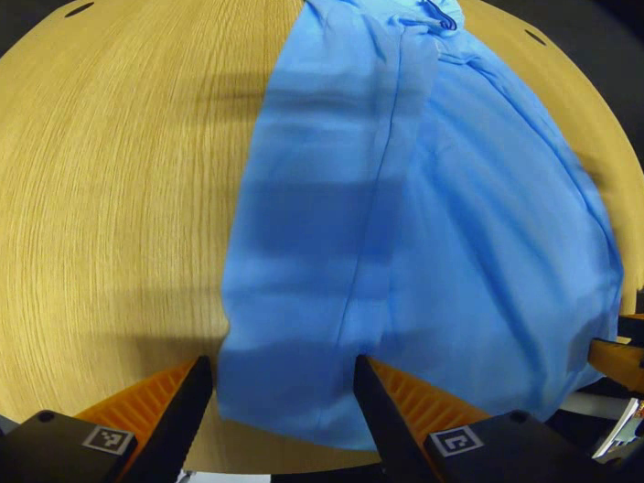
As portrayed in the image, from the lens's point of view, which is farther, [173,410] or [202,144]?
[202,144]

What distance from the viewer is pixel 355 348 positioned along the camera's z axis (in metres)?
0.153

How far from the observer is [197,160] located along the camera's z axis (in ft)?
0.544

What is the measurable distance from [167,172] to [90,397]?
0.616 ft

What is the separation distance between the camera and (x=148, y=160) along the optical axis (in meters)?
0.163

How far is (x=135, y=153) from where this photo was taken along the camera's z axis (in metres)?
0.163

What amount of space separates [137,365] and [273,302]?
0.324 ft

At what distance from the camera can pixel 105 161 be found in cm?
15.8

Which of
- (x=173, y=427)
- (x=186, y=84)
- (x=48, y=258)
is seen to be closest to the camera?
(x=173, y=427)

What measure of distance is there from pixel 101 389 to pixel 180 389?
0.091 m

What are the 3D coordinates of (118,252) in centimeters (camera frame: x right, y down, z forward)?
(-12.4, 0.6, 14.8)

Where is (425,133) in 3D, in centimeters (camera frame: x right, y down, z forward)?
(7.4, -8.6, 18.4)

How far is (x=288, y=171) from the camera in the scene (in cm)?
16.7

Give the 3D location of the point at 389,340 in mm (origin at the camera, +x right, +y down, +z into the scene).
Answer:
(40, 64, 157)

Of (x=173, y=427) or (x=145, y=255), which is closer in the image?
(x=173, y=427)

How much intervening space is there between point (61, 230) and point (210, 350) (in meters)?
0.144

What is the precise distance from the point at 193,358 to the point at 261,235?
0.088 meters

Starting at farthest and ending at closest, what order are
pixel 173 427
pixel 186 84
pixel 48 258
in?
pixel 186 84, pixel 48 258, pixel 173 427

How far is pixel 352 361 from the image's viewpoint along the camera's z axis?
0.151 meters

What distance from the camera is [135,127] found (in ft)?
0.542

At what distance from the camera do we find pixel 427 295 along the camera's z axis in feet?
0.539

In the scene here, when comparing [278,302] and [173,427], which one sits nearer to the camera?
[173,427]

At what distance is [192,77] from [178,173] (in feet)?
0.323
